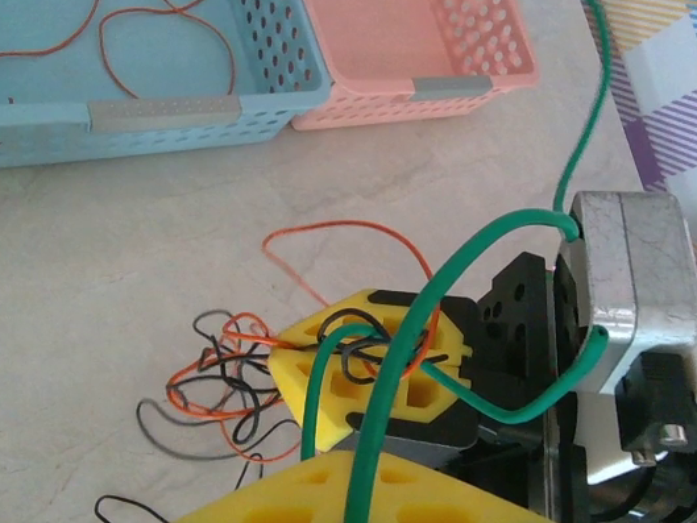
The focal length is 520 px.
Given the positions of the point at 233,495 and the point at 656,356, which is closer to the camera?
the point at 233,495

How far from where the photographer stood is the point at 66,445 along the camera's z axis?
28.4cm

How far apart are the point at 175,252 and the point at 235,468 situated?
0.474 ft

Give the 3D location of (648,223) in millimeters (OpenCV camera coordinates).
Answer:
(70, -9, 120)

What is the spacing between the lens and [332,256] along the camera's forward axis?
0.395 m

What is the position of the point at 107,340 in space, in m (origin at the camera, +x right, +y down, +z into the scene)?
(-0.145, 0.048, 0.308)

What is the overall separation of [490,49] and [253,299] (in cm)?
31.1

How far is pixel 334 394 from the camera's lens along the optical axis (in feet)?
0.528

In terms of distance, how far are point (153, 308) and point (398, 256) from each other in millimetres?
194

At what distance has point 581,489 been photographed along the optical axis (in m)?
0.147

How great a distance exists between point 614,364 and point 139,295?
281 mm

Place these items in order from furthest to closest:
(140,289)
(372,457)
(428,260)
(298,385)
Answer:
(428,260) → (140,289) → (298,385) → (372,457)

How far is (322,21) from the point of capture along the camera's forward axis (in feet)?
1.449

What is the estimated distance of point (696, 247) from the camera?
25.55 inches

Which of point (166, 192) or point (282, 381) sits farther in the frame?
point (166, 192)

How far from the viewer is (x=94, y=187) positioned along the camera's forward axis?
0.326 m

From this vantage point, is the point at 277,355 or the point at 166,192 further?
the point at 166,192

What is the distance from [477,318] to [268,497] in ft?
0.390

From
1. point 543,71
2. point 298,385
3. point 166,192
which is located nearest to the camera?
point 298,385

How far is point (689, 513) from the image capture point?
0.177 metres

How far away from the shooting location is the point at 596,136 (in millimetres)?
599

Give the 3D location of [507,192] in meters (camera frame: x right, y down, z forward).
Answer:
(0.155, -0.066, 0.504)

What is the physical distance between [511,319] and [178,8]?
1.104 ft
